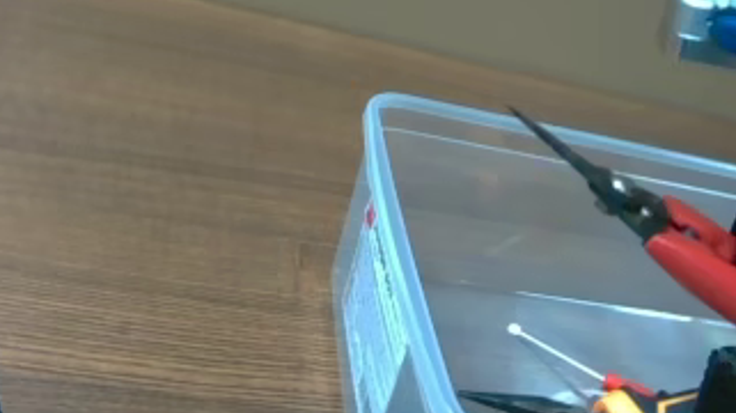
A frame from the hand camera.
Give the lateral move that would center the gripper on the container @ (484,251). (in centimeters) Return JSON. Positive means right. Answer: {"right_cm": 6.8}
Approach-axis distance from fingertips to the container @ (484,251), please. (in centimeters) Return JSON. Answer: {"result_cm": 24.4}
